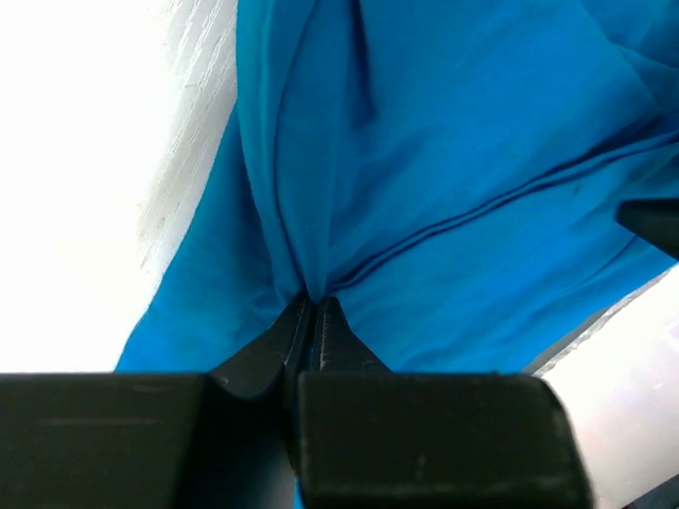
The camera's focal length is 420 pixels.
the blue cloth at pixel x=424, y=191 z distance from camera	14 centimeters.
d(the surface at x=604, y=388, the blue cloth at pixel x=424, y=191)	28 centimeters.
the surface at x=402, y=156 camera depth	13 centimeters.
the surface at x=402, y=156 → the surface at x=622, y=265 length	14 centimeters.
